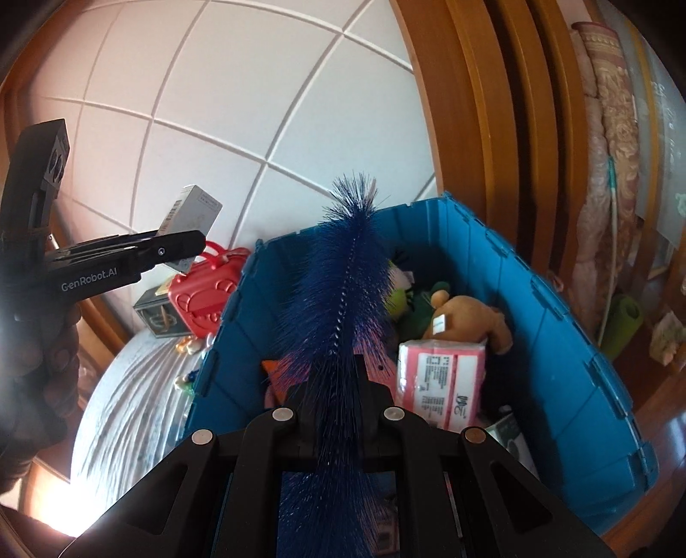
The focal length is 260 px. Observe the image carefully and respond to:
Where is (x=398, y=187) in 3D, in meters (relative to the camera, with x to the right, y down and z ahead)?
(0.168, -0.294, 0.681)

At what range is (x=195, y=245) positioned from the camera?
0.164 m

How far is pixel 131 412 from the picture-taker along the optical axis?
620mm

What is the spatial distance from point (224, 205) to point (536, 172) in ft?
2.871

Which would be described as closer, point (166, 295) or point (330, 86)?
point (330, 86)

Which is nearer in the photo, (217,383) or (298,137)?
(217,383)

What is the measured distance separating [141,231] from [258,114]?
59.7 cm

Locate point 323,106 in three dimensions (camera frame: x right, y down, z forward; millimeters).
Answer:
(-37, -473, 551)

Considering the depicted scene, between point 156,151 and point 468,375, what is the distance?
93.5cm

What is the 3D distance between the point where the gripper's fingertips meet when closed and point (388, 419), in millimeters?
54

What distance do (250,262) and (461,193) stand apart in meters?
0.510

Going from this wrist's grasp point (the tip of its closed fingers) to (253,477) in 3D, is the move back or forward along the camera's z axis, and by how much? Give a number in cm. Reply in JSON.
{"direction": "back", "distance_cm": 7.8}

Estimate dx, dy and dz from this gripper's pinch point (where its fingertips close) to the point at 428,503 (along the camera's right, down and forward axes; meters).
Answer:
(0.020, 0.011, -0.086)

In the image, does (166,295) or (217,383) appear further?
(166,295)

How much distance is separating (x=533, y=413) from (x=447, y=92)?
61.8 cm

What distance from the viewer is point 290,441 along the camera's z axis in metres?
0.073

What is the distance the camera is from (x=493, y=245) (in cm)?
31.5

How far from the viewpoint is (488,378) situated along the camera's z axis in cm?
34.2

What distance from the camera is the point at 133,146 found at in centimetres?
56.4

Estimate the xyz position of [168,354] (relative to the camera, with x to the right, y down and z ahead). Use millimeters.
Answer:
(-619, 224, 813)

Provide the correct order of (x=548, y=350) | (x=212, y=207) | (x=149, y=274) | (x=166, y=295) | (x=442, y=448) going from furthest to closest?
(x=149, y=274) → (x=166, y=295) → (x=548, y=350) → (x=212, y=207) → (x=442, y=448)

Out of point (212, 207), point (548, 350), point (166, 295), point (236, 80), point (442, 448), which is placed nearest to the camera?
point (442, 448)

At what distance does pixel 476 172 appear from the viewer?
1.747 feet

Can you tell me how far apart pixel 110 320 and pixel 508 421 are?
1.474 meters

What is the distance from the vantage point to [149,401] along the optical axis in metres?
0.649

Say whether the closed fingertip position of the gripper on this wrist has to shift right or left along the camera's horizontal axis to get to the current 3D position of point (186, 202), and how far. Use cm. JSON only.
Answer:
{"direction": "left", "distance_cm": 10.8}

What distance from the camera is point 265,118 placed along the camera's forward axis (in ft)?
1.858
